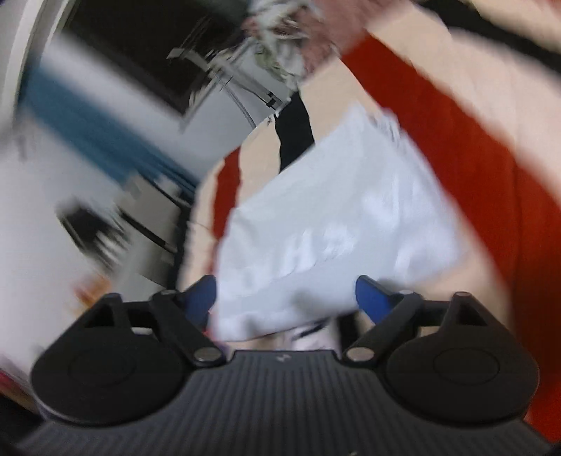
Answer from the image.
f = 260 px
i need the depth for point (152, 284)
In cm, please. Answer in a sentence.
Answer:
The z-distance from the camera to point (152, 284) is 126.4cm.
How far does the camera sit from point (459, 116)? In cm, please. Answer in a sentence.
Answer:
As far as I can tell, point (459, 116) is 20.0cm from the camera.
How far would I have to move to get from point (349, 138) to point (419, 102) in a straight line? In cm, please. Answer in a sentence.
Answer:
Point (349, 138) and point (419, 102) are 9.7cm apart.
At what distance from the camera does point (113, 165) appear? In cm, please. Answer in a sentence.
Answer:
Seen from the camera, point (113, 165) lies at a depth of 172.4cm.
